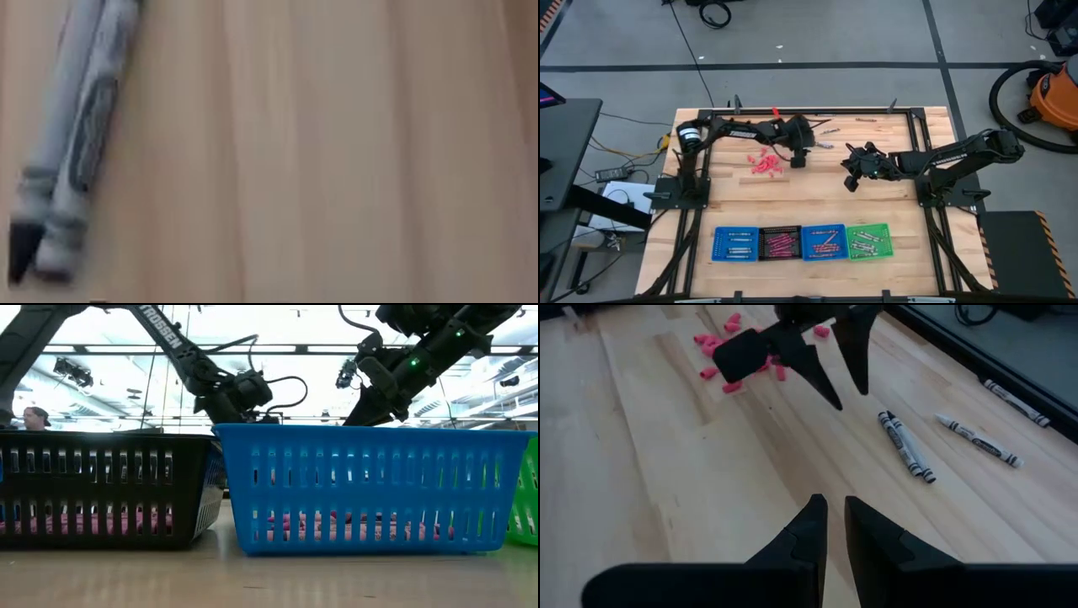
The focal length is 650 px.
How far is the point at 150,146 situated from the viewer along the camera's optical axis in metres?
0.146

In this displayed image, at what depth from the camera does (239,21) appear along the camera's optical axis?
0.512ft

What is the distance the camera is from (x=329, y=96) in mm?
149

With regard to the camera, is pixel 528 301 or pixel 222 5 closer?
pixel 528 301

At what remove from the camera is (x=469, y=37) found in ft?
0.503

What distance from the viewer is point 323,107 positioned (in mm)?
149

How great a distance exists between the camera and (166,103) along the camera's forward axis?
150mm

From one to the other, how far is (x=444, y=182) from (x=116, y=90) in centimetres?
7.5

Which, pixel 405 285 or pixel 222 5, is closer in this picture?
pixel 405 285

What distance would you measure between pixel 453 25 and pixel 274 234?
6.1 centimetres

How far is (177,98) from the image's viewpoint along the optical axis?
150 mm

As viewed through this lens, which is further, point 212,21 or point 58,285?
point 212,21

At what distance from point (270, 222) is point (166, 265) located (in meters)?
0.024

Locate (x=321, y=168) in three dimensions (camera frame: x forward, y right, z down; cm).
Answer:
(14.4, 1.1, 0.4)

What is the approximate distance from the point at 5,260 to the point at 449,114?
102 mm

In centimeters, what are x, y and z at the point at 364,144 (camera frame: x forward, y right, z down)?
(14.6, 1.9, -0.1)

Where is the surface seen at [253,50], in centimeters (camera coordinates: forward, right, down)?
(15.3, -0.4, -2.3)

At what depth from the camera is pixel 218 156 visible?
0.145 metres

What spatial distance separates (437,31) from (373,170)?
0.035 meters

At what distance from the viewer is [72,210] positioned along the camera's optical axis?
136mm

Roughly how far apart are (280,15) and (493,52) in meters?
0.046
